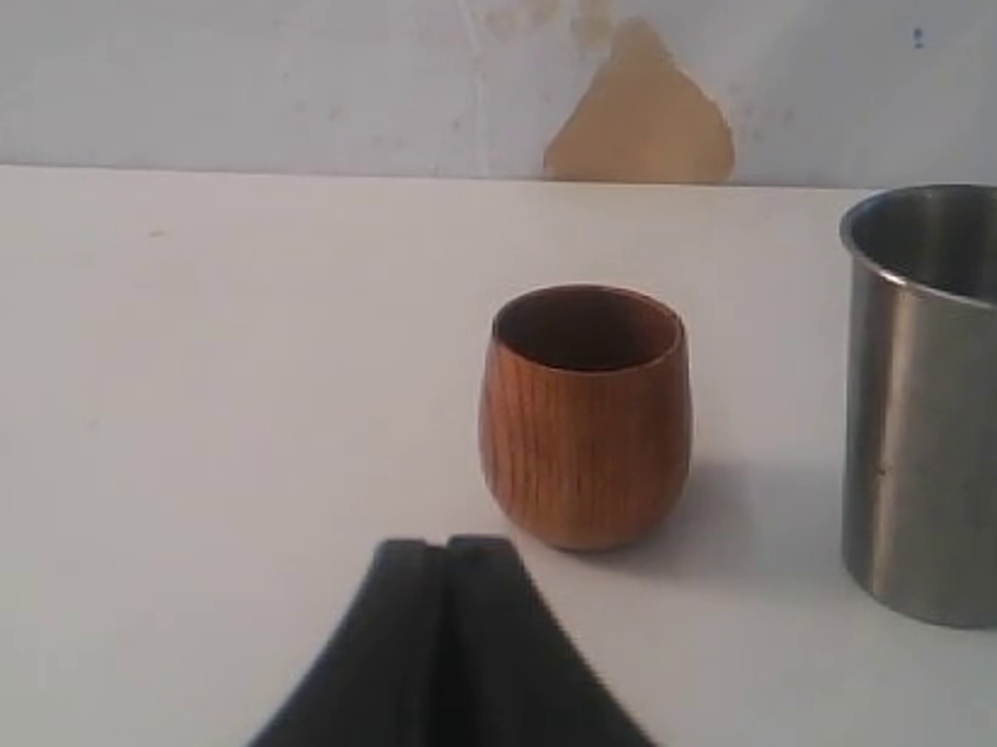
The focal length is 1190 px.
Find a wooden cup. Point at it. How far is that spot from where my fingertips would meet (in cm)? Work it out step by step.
Where the fingertips would meet: pixel (439, 604), depth ~ 12.0 cm
Wooden cup: pixel (585, 389), depth ~ 39.1 cm
Forward = object depth - fingertip depth = 39.1 - 12.0 = 27.1 cm
Right of the fingertips ~ 5.2 cm
Down from the fingertips ~ 0.2 cm
Total distance = sqrt(forward**2 + right**2 + down**2) = sqrt(27.1**2 + 5.2**2 + 0.2**2) = 27.6 cm
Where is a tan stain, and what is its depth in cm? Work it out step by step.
Position in the image: (646, 122)
Opposite edges: (639, 179), (644, 19)
Apparent span = sqrt((644 - 639)**2 + (179 - 19)**2) = 160 px
Physical span ~ 9.4 cm
Depth = focal length * physical span / apparent span = 1190 * 9.4 / 160 = 69.9 cm
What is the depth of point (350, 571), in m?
0.415
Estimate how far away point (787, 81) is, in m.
0.660
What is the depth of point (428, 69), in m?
0.686
